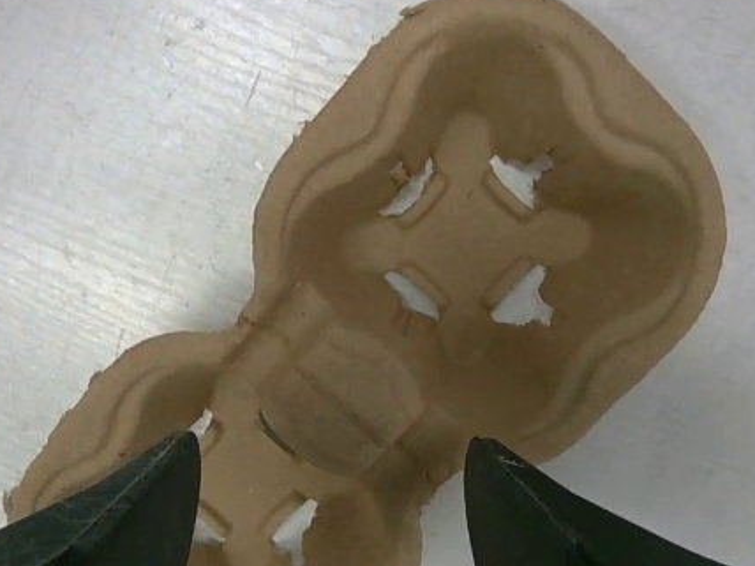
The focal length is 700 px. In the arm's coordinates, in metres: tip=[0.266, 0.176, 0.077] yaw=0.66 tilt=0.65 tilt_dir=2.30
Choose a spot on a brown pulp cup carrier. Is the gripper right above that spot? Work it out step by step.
Brown pulp cup carrier: at (489, 228)
Going straight down, the gripper lands at: (336, 410)
Offset right in the image ≈ 0.044 m
Offset up in the image ≈ 0.045 m
Image right, in the arm's axes = (cos(yaw), sin(yaw)) = (cos(0.66), sin(0.66)) = (0.790, 0.613)
Image up, in the arm's axes = (-sin(yaw), cos(yaw)) = (-0.613, 0.790)
Move = offset right × image right + offset up × image up = 0.044 × (0.790, 0.613) + 0.045 × (-0.613, 0.790) = (0.007, 0.063) m
New position = tip + move = (0.266, 0.176) + (0.007, 0.063) = (0.273, 0.239) m
Length of the move = √(0.007² + 0.063²) = 0.063 m
Lined up (within 0.02 m)? 0.063 ≥ 0.02, so no
